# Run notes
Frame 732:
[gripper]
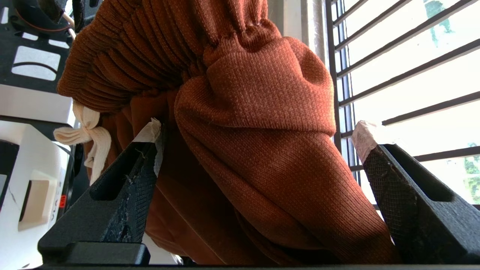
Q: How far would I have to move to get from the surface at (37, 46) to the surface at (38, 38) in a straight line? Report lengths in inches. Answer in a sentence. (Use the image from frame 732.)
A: A string stretched from the surface at (37, 46) to the surface at (38, 38) would measure 0.9 inches.
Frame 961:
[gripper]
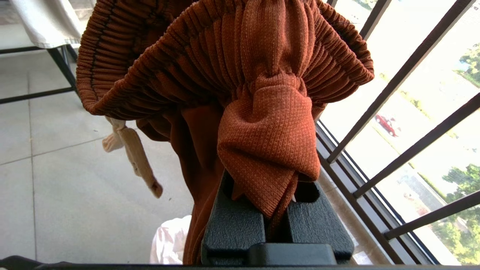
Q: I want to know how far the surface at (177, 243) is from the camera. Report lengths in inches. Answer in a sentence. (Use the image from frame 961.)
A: The surface at (177, 243) lies at roughly 21.7 inches from the camera.
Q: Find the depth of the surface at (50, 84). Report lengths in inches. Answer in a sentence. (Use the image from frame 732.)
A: Relative to the camera, the surface at (50, 84) sits at a depth of 23.8 inches.
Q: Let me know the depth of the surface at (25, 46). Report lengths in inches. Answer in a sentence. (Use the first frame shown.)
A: The surface at (25, 46) sits 23.8 inches from the camera.
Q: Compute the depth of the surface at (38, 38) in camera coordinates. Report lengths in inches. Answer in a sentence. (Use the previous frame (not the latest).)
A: Along the camera's viewing axis, the surface at (38, 38) is 24.4 inches out.
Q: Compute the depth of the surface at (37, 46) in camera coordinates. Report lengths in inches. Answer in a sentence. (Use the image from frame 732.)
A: The estimated depth of the surface at (37, 46) from the camera is 24.2 inches.
